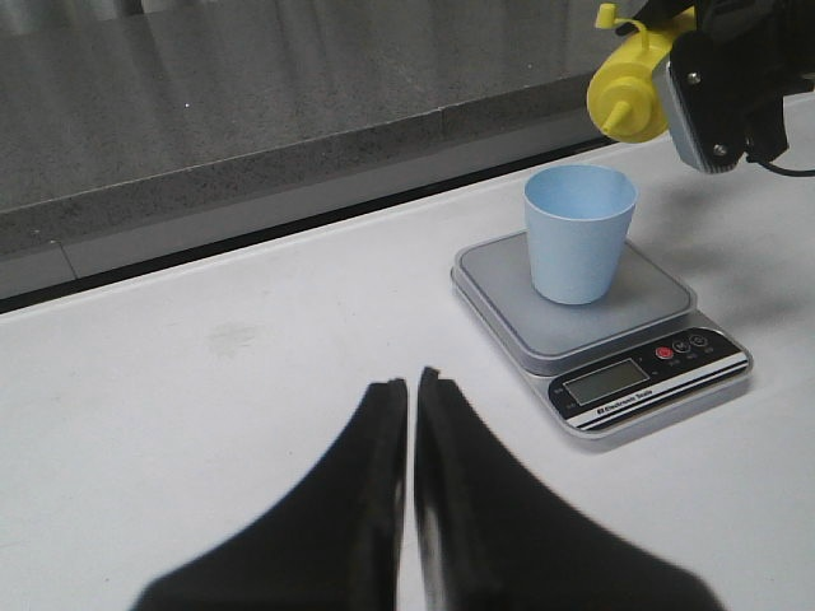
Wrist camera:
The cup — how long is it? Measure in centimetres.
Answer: 10.0 centimeters
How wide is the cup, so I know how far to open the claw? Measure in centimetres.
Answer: 6.4 centimeters
